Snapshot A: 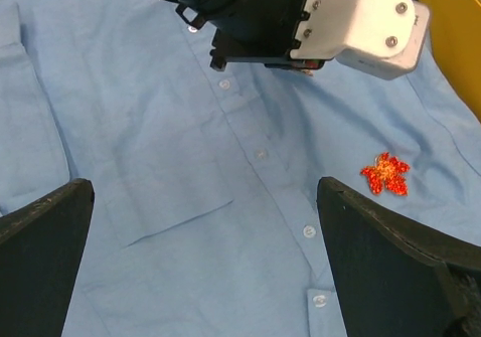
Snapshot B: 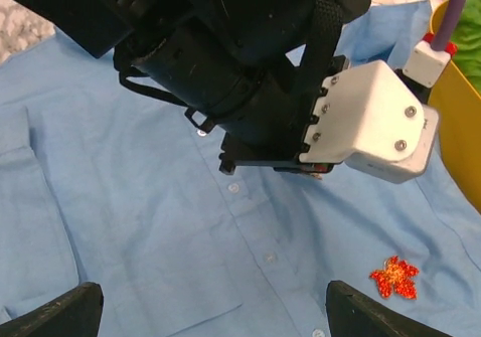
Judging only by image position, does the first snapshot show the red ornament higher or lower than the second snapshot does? higher
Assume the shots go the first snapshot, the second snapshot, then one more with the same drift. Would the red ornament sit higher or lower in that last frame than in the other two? lower
